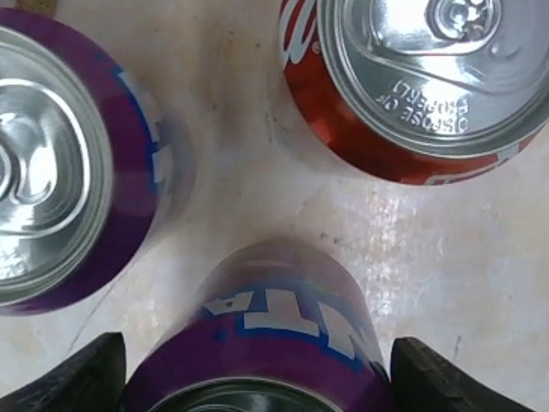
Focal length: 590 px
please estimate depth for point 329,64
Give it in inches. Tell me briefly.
It's roughly 4.5in from the lens.
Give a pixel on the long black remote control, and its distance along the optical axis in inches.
I can't see the long black remote control here.
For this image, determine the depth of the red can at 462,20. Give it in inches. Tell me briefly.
Roughly 4.5in from the viewpoint.
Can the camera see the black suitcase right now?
Nope.
